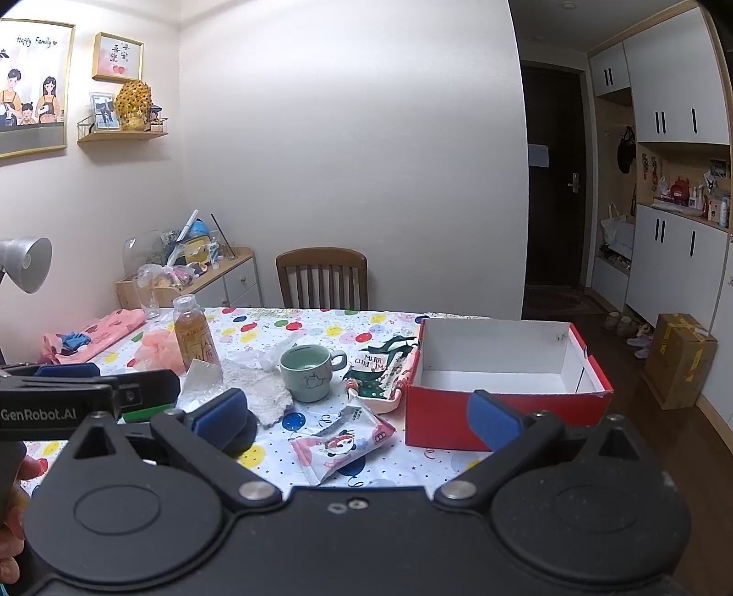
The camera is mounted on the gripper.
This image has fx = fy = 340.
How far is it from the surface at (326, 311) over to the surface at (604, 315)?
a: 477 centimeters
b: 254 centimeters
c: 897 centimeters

b: 254 centimeters

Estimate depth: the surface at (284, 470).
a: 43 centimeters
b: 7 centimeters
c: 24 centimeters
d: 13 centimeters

a: 43 centimeters

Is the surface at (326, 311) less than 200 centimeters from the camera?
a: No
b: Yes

b: Yes

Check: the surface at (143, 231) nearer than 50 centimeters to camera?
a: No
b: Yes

a: No

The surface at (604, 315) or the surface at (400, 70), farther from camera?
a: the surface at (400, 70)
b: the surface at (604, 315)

b: the surface at (604, 315)

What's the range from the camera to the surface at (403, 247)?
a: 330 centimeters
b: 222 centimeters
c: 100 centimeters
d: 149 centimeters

d: 149 centimeters

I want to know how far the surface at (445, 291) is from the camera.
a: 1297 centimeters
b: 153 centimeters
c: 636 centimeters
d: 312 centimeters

b: 153 centimeters

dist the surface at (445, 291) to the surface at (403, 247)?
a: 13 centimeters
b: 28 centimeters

b: 28 centimeters

